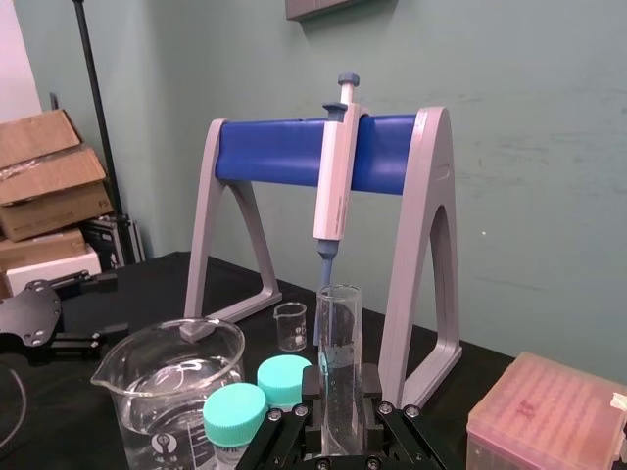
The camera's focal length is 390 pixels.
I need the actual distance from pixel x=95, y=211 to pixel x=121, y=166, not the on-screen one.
Estimated: 24.5 centimetres.
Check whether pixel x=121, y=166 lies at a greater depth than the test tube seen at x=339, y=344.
Yes
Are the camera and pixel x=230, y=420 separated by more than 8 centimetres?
Yes
